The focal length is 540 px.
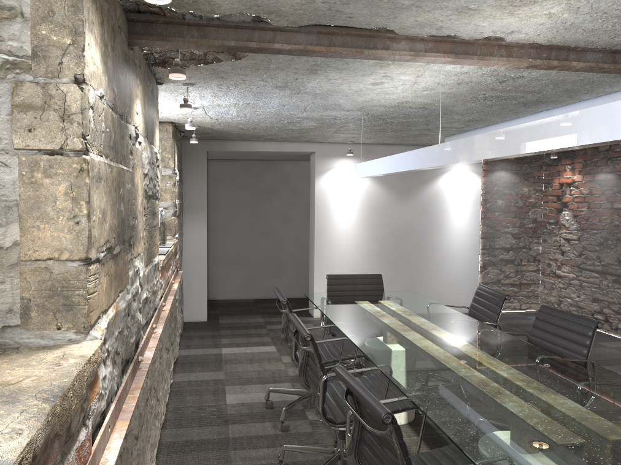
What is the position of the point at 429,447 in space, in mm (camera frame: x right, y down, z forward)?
(698, 1265, 3201)

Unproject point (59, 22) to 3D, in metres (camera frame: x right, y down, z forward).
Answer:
(-0.62, -0.52, 1.34)

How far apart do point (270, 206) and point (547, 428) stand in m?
6.34

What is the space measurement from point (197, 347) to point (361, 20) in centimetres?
397

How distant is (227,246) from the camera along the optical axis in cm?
781

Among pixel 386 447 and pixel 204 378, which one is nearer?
pixel 386 447

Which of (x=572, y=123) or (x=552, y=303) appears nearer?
(x=572, y=123)

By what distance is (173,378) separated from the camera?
438 cm

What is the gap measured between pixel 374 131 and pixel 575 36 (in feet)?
10.6

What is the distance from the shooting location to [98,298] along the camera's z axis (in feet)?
4.95

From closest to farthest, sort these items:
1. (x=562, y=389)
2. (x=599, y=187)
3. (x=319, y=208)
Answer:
(x=562, y=389) < (x=599, y=187) < (x=319, y=208)

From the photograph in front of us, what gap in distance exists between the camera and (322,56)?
2322 millimetres

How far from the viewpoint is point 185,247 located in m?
6.36

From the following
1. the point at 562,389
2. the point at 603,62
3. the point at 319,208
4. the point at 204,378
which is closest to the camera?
the point at 562,389

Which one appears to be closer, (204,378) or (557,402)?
(557,402)

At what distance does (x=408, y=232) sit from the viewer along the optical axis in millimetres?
6859

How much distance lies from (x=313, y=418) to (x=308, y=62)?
2264 millimetres

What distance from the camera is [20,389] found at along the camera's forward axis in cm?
106

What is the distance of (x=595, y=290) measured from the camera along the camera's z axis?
16.2 feet

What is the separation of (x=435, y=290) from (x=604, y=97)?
3.79 meters

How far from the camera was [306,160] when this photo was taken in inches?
313

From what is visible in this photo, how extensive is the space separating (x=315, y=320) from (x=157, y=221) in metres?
3.66

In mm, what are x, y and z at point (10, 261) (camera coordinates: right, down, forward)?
(-748, 72, 1357)
